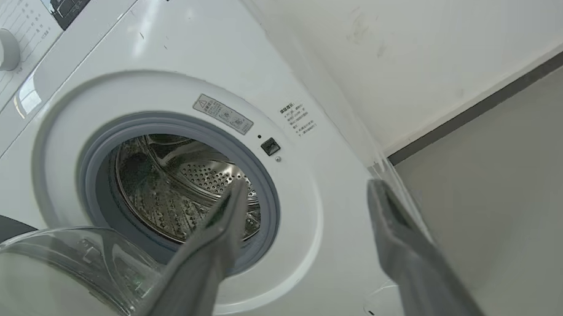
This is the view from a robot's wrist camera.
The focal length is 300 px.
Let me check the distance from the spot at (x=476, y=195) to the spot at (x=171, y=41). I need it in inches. 29.9 in
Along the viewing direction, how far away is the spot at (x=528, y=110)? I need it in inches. 32.5 in
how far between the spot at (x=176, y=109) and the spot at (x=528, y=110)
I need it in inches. 37.1 in
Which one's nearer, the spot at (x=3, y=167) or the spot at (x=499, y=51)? The spot at (x=3, y=167)
